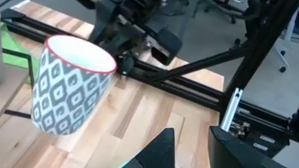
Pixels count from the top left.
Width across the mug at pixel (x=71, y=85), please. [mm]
77
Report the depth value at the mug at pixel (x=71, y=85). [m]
0.272
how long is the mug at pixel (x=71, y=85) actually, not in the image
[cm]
12.5
